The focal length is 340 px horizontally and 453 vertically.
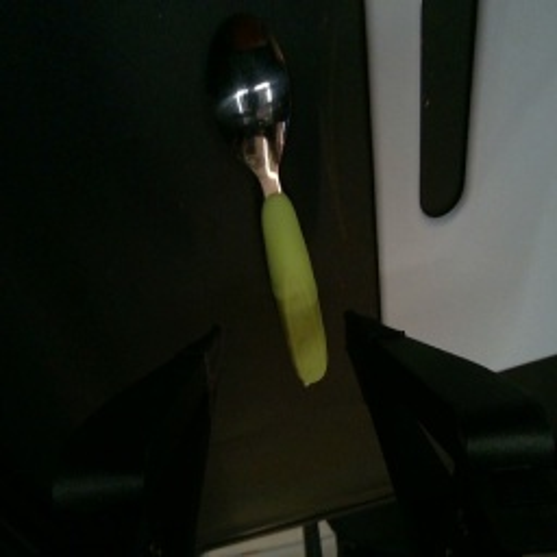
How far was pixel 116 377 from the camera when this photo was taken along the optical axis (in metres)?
0.205

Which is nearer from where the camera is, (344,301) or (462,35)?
(462,35)

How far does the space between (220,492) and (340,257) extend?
0.175 m

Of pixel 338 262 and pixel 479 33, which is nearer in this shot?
pixel 479 33

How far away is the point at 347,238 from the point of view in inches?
6.75

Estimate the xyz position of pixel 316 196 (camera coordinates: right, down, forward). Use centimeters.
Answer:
(1.8, -3.0, 16.1)

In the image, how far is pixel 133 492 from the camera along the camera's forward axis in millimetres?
69

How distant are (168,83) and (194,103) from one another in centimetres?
1.1

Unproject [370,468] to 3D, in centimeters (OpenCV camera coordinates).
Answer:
(7.0, 10.7, 25.8)

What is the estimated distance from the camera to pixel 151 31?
5.05 inches

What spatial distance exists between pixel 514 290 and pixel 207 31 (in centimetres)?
18.8

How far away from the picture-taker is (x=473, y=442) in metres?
0.071

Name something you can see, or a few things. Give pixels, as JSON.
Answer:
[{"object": "spoon", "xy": [290, 294]}]

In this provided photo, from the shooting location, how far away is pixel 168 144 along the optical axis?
5.80 inches

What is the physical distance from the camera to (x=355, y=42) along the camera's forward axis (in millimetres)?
134

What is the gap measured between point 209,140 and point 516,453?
5.21 inches

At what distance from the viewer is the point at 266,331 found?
19.5 cm

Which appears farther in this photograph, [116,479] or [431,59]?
[431,59]
